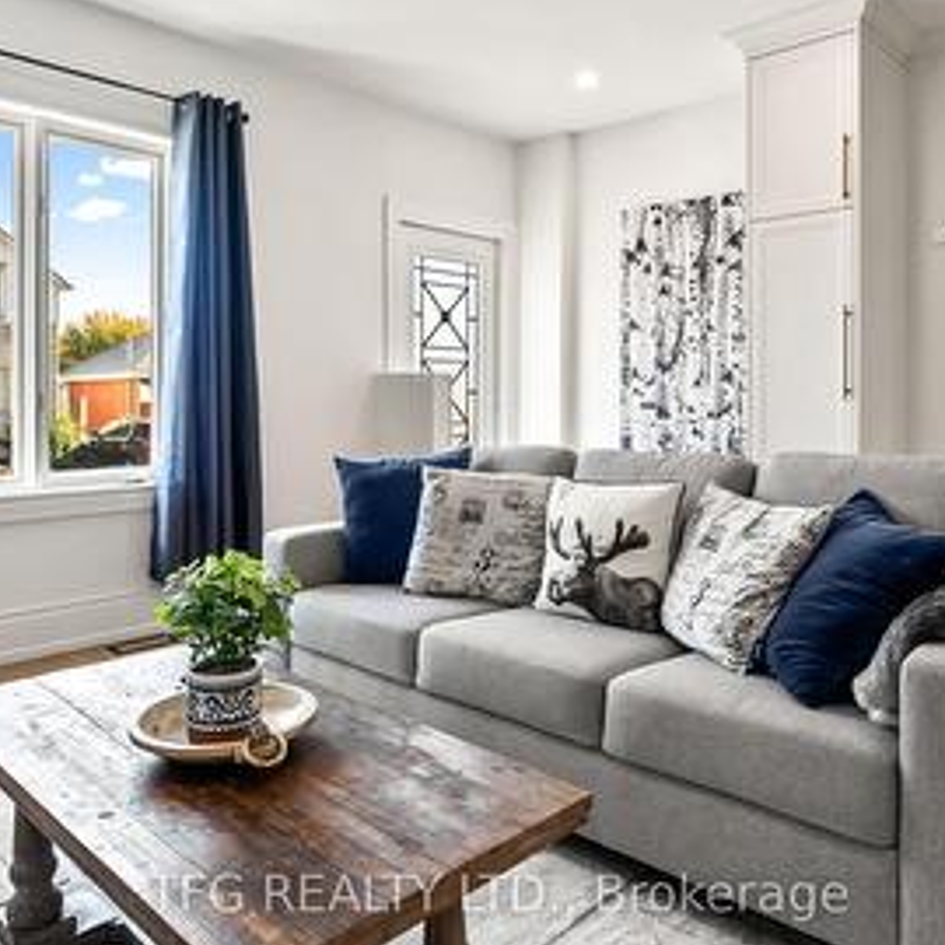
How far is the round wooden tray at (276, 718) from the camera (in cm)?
152.1
